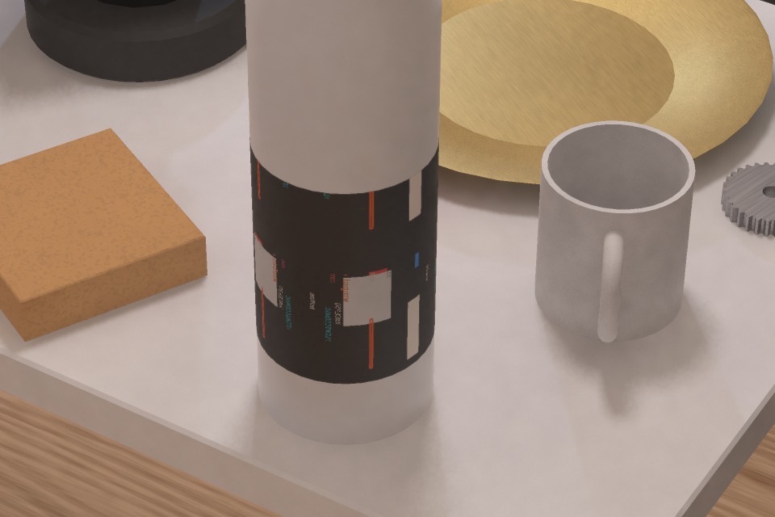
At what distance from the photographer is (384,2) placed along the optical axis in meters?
1.123

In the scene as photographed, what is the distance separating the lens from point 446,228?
4.601 ft

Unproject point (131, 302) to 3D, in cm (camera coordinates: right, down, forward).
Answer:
(-13.3, 2.3, 135.1)

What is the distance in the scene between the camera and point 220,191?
142.6cm

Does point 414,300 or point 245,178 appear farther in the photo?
point 245,178

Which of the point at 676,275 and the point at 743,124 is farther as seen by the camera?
the point at 743,124

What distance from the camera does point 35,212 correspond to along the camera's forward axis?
1.367 metres

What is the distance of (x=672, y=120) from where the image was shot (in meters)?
1.466

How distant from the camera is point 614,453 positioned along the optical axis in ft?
4.153

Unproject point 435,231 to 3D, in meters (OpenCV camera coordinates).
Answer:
(0.023, -0.013, 1.230)

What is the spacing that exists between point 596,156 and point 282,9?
27.4 cm

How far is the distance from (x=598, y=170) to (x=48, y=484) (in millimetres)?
1147

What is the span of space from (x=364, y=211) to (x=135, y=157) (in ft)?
0.853

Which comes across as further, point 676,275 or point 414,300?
point 676,275

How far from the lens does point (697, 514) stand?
1.257 m

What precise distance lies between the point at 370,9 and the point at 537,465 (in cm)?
26.2

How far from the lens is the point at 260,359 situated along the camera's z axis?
1.275 meters
